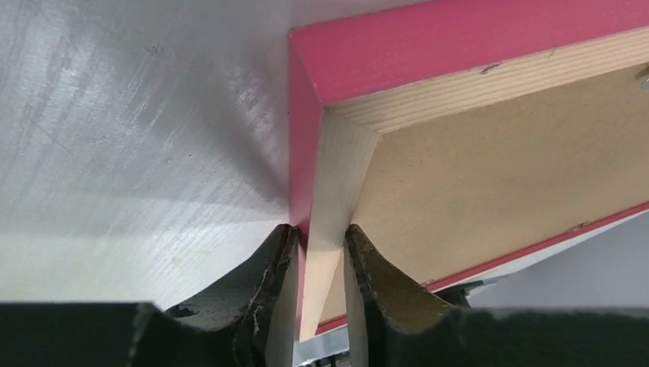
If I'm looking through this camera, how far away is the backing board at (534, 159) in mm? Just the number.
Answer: 179
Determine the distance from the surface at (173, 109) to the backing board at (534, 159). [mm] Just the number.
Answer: 153
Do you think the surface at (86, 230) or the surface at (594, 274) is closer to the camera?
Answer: surface at (86, 230)
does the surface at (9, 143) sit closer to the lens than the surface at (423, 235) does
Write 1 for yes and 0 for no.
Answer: 1
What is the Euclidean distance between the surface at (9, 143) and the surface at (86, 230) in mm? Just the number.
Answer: 49
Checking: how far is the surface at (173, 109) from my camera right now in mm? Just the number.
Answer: 89
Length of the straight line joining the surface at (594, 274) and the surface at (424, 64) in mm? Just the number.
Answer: 879
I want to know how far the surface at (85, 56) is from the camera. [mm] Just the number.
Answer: 71
